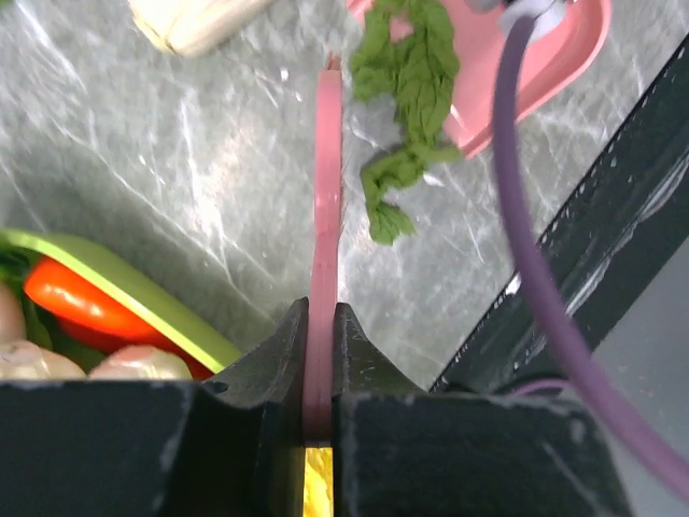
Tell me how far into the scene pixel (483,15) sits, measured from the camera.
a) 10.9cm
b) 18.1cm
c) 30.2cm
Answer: c)
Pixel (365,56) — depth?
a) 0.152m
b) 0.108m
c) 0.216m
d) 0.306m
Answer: d)
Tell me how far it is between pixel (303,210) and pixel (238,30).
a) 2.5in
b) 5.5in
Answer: b)
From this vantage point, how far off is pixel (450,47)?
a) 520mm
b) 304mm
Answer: b)
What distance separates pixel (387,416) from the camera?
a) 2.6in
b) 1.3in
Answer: b)
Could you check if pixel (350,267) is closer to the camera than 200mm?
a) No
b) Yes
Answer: a)
